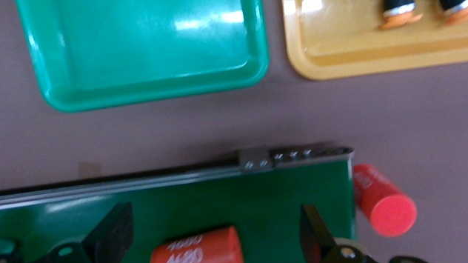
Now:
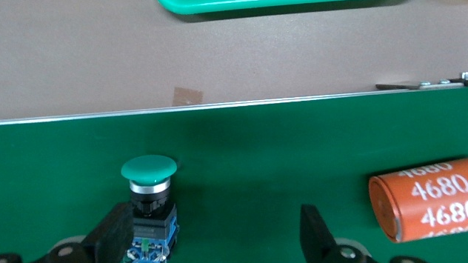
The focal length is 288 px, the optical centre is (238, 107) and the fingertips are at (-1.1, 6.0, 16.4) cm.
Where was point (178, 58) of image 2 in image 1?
[77, 140]
